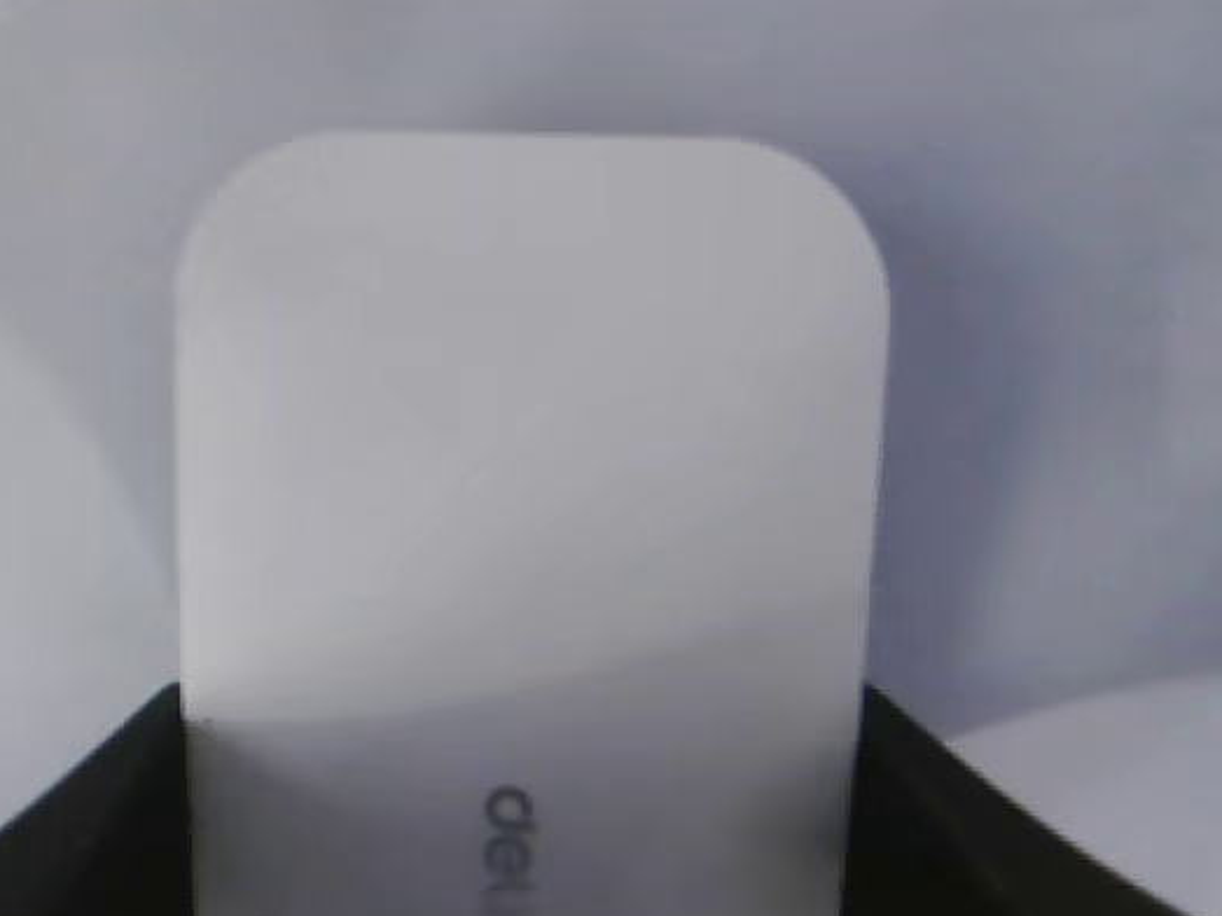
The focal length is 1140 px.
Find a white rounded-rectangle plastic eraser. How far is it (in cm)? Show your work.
Location: (529, 400)
Endpoints: (183, 623), (863, 627)
Size in the image = √((863 − 183)² + (627 − 623)²) = 680 px
Real size ≈ 5.9 cm
Distance from the camera = focal length × real size ÷ size in the image = 1140 × 5.9 ÷ 680 = 9.9 cm
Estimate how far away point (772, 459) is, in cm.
9.6
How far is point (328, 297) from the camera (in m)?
0.094
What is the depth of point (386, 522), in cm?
9.8
